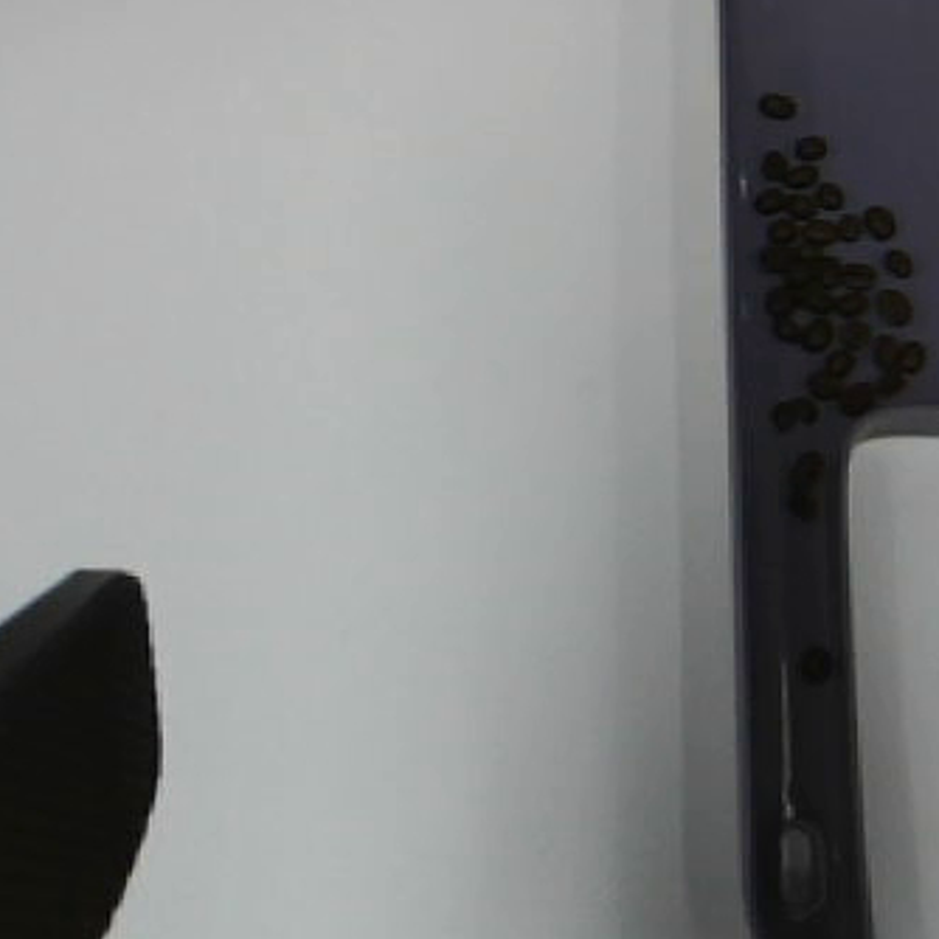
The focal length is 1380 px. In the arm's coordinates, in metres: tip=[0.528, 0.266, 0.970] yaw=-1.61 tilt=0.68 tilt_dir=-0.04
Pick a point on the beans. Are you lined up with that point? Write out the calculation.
Beans: at (842, 279)
Going straight down, the gripper lands at: (571, 723)
Gap right in the picture ≈ 0.081 m
Gap up in the picture ≈ 0.129 m
Picture right, in the arm's axes = (cos(yaw), sin(yaw)) = (cos(-1.61), sin(-1.61)) = (-0.039, -0.999)
Picture up, in the arm's axes = (-sin(yaw), cos(yaw)) = (0.999, -0.039)
Move = gap right × picture right + gap up × picture up = 0.081 × (-0.039, -0.999) + 0.129 × (0.999, -0.039) = (0.126, -0.086) m
Goal = tip + move = (0.528, 0.266) + (0.126, -0.086) = (0.654, 0.180) m
Distance to move = √(0.126² + (-0.086)²) = 0.153 m
Lined up (within 0.02 m)? 0.153 ≥ 0.02, so no
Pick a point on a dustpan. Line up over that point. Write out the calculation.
Dustpan: at (895, 52)
Going straight down, the gripper lands at: (571, 723)
Gap right in the picture ≈ 0.104 m
Gap up in the picture ≈ 0.213 m
Picture right, in the arm's axes = (cos(yaw), sin(yaw)) = (cos(-1.61), sin(-1.61)) = (-0.039, -0.999)
Picture up, in the arm's axes = (-sin(yaw), cos(yaw)) = (0.999, -0.039)
Move = gap right × picture right + gap up × picture up = 0.104 × (-0.039, -0.999) + 0.213 × (0.999, -0.039) = (0.209, -0.112) m
Goal = tip + move = (0.528, 0.266) + (0.209, -0.112) = (0.737, 0.154) m
Distance to move = √(0.209² + (-0.112)²) = 0.237 m
Lined up before moving (within 0.02 m)? 0.237 ≥ 0.02, so no
